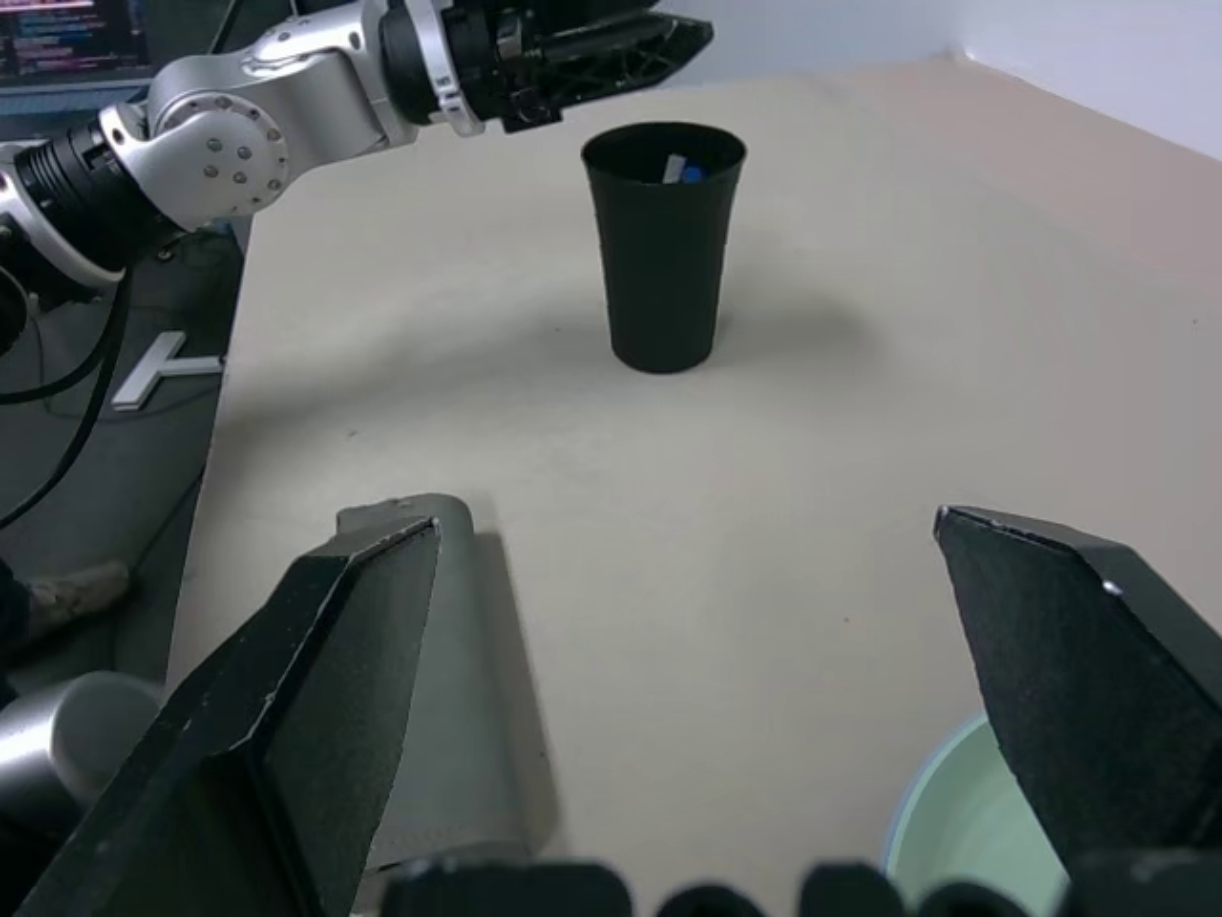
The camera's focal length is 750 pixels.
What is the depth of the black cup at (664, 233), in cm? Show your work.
True span ≈ 12.9 cm
Opposite edges: (664, 123), (664, 371)
Span in pixels = 371 - 123 = 248 px
Depth = focal length × true span / span in pixels = 750 × 12.9 / 248 = 39.0 cm
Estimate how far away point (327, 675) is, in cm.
6.8
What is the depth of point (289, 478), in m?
0.360
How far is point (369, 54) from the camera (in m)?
0.307
